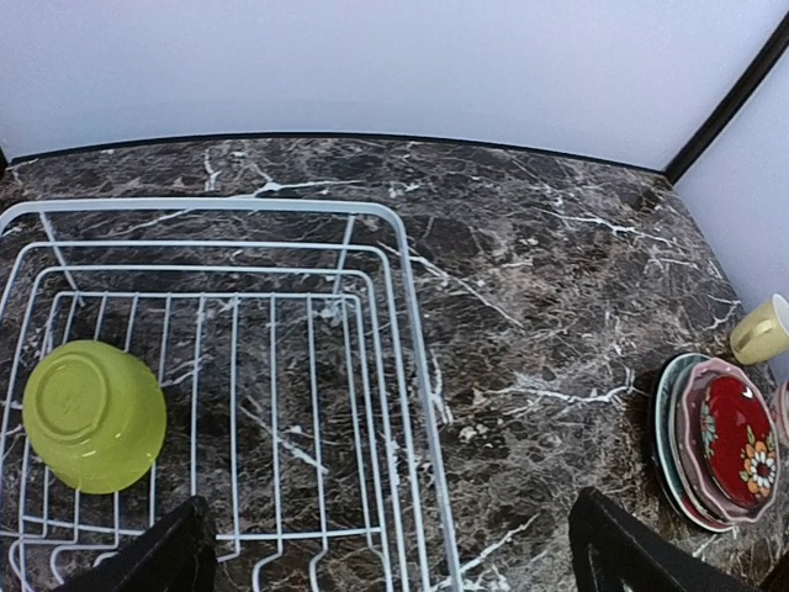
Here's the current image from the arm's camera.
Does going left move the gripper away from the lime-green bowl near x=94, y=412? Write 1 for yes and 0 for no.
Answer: 0
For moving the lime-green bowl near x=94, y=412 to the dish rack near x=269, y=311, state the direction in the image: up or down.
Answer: up
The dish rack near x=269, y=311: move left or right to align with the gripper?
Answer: right
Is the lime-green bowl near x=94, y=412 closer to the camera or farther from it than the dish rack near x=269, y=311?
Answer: closer
